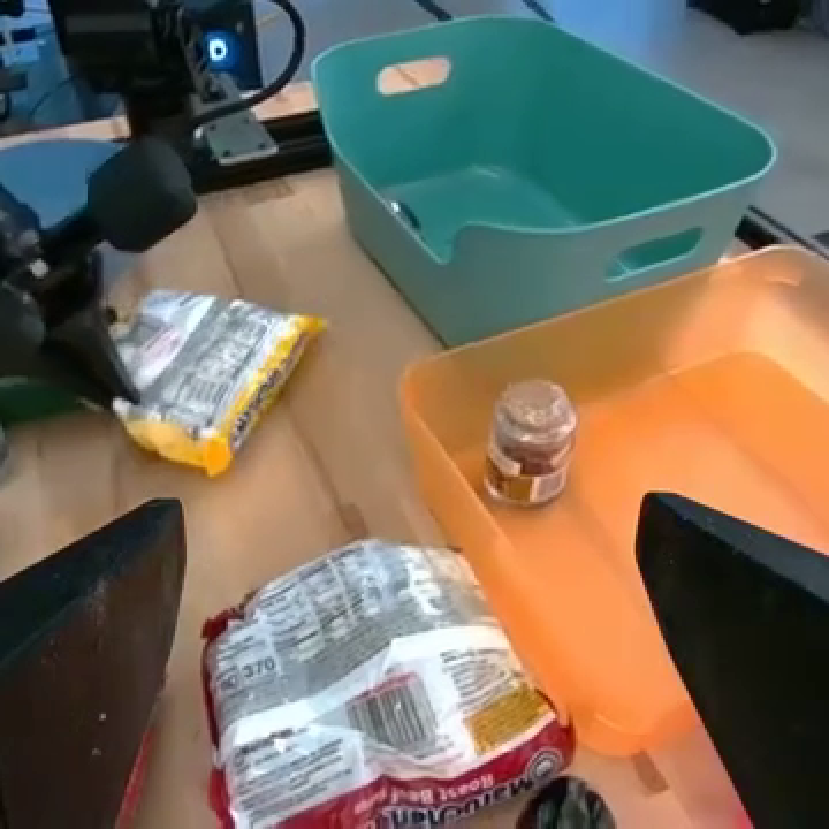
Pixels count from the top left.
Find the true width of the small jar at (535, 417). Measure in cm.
I'd estimate 3.7 cm.
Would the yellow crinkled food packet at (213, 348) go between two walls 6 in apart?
Yes
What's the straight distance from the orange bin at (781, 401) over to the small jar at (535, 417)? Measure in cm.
Roughly 18.0 cm.
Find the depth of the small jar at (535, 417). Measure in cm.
That's 34.2 cm.
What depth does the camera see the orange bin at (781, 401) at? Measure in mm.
About 424 mm from the camera.
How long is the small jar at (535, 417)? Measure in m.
0.064 m.
